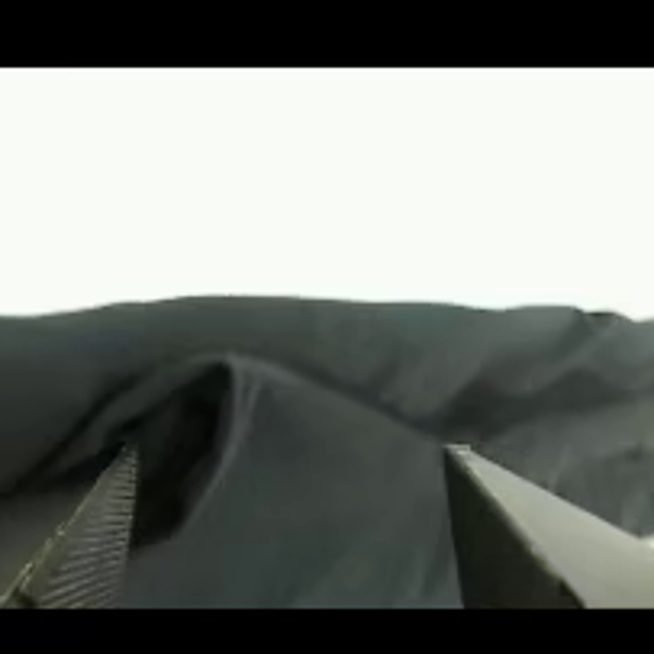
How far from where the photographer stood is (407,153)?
0.274m

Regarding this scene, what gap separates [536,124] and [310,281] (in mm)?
130

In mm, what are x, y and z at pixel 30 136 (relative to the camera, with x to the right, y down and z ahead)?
(-70, -45, 182)

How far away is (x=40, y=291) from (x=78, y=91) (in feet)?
0.164

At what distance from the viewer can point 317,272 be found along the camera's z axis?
261 millimetres

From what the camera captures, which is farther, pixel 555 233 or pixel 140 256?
pixel 555 233

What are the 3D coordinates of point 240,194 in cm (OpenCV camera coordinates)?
(-2.6, -3.9, 23.0)

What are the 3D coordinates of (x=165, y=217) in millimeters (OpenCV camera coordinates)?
(-45, -30, 214)

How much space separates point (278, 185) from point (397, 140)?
0.053 meters

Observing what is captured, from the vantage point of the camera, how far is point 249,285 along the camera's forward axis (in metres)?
0.242

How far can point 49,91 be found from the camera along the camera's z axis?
182 millimetres

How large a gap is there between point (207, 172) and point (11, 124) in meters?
0.058

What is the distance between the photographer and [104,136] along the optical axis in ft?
0.639

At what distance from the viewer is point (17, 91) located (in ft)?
0.580

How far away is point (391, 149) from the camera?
0.268 m

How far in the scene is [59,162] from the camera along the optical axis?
188 mm

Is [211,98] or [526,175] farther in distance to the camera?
[526,175]

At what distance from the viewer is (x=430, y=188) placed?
0.289 m

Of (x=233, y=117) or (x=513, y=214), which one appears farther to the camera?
(x=513, y=214)

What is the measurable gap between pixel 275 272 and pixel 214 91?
0.199 feet

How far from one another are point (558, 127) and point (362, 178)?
4.63 inches
